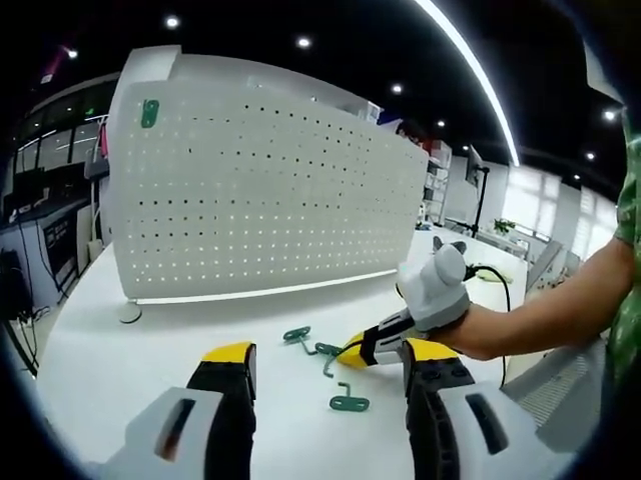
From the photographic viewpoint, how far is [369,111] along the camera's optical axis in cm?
253.1

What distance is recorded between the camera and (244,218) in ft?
1.077

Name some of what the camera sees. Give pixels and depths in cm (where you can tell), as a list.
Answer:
- white perforated mounting plate (260, 190): 32.7 cm
- white bench (120, 370)

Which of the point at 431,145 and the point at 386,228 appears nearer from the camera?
the point at 386,228

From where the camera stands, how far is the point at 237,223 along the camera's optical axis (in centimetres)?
32.4

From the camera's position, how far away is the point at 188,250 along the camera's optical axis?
11.49 inches

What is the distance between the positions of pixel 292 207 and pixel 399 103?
406.6 cm

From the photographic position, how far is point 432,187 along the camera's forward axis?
3912 mm

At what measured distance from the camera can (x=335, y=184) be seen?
0.398 meters

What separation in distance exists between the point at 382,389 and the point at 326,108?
0.454 meters

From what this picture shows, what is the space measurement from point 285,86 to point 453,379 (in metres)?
3.249

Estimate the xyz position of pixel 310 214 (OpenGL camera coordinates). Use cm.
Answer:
(-2.8, 5.7, -39.3)

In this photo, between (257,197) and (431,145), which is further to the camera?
(431,145)

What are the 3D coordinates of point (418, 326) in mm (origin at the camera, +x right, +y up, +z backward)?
(94, -84, -191)

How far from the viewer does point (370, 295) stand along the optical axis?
45.8 centimetres

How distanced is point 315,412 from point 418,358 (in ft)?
0.561

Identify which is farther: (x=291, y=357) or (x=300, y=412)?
(x=291, y=357)

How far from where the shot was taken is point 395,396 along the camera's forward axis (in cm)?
20.7
